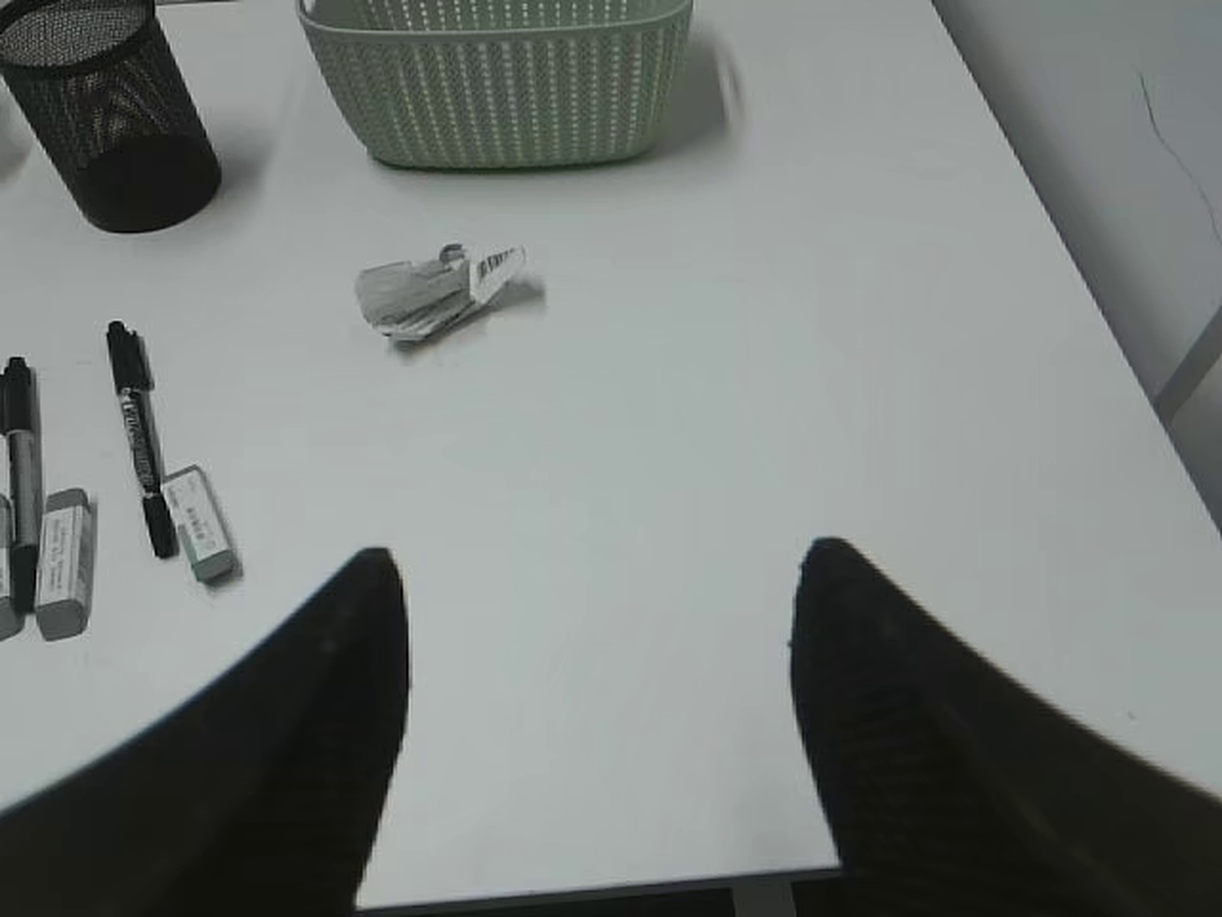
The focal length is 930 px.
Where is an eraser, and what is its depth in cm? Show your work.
Position in the image: (65, 545)
Edge pixels: (60, 638), (71, 489)
Apparent span = √((71 − 60)² + (638 − 489)²) = 149 px
True span ≈ 6.1 cm
Distance = focal length × true span ÷ apparent span = 930 × 6.1 ÷ 149 = 38.1 cm
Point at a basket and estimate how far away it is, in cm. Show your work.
Position in the image: (443, 85)
Edge pixels: (329, 84), (671, 84)
Apparent span = 671 − 329 = 342 px
True span ≈ 16.6 cm
Distance = focal length × true span ÷ apparent span = 930 × 16.6 ÷ 342 = 45.1 cm
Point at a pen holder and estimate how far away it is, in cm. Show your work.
Position in the image: (86, 65)
Edge pixels: (36, 135), (180, 77)
Apparent span = √((180 − 36)² + (135 − 77)²) = 155 px
True span ≈ 7.0 cm
Distance = focal length × true span ÷ apparent span = 930 × 7.0 ÷ 155 = 42.0 cm
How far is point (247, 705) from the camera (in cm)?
8.1
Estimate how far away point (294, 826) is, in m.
0.080
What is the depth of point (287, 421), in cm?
40.6
